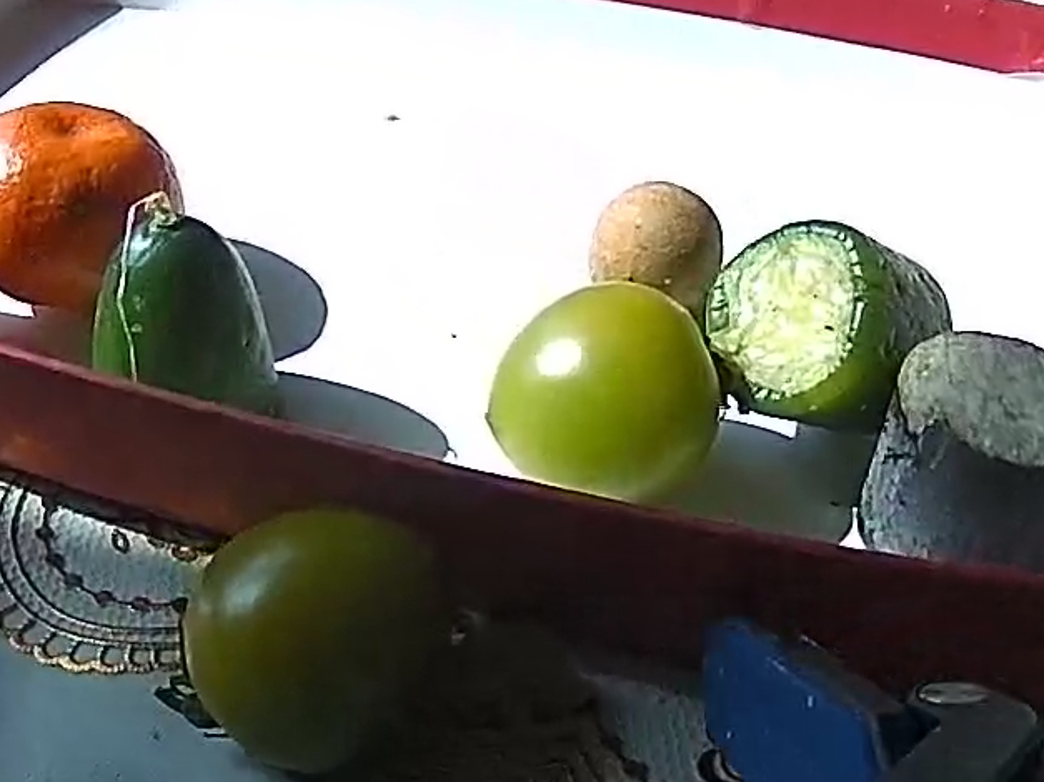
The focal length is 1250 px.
Where, right or left, would the grey stubby cylinder @ <989, 448> be in a left-right mirrored copy of the picture? Return JSON.

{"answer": "left"}

If the picture loses rows of pixels from its top, does the dark green round tomato @ <315, 639> outlast the dark green pointed fruit @ <182, 315>? Return JSON.

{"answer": "yes"}

A pointer held at the dark green round tomato @ <315, 639> should indicate the grey stubby cylinder @ <989, 448>. Which way in the image does it aim horizontally, right or left? Return JSON.

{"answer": "right"}

A curtain drawn across the picture starting from the left side would cover which first, the dark green round tomato @ <315, 639> or the bright green tomato @ <606, 390>? Return JSON.

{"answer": "the dark green round tomato"}

